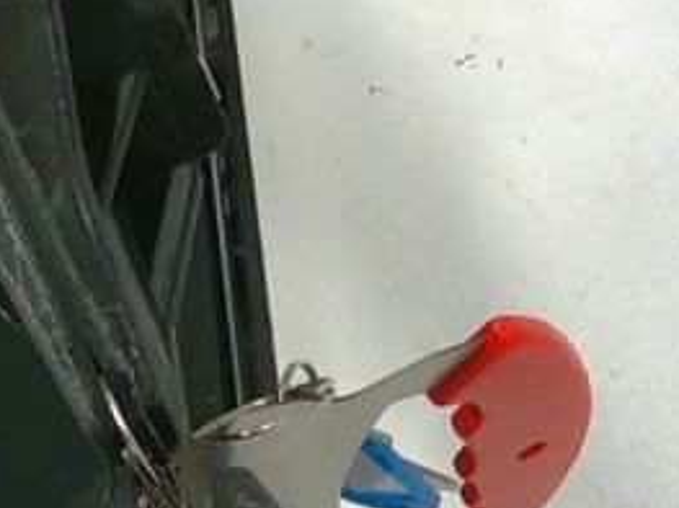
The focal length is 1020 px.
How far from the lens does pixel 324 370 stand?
0.43 meters

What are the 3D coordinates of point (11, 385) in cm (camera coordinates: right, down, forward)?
(-16.3, 6.5, 48.7)

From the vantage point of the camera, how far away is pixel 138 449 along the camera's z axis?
0.14 m

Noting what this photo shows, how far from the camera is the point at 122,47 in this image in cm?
18.6

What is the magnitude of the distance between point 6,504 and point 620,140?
0.32m

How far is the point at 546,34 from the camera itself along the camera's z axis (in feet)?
1.55

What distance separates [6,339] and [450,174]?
234 millimetres

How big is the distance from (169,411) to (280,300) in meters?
0.32

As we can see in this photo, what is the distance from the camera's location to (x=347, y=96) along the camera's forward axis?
495mm

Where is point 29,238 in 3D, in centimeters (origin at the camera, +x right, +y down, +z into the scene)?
(-4.4, -0.2, 14.1)

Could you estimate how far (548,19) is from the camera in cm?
47.6

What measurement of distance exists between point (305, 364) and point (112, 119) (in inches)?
9.78

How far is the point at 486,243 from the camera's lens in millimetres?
437

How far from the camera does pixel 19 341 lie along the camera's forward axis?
1.633 ft

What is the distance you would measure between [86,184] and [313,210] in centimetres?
33.0

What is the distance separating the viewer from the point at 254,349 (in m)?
0.45

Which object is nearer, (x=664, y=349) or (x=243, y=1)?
(x=664, y=349)

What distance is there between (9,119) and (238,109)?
1.235ft

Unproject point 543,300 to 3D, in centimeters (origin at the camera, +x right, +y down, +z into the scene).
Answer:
(7.9, 1.9, 41.7)
